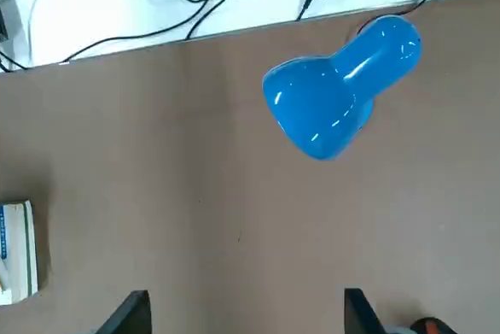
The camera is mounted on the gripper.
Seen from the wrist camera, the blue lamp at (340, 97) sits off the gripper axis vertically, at 0.107 meters up.
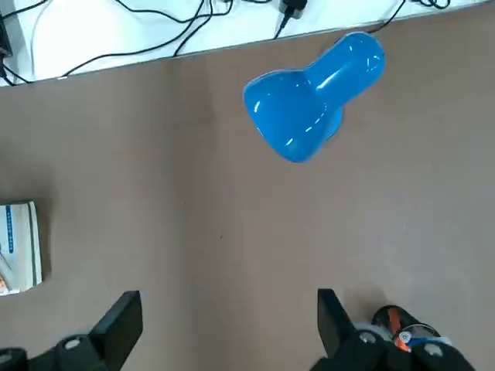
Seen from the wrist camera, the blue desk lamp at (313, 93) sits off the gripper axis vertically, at 0.130 meters up.
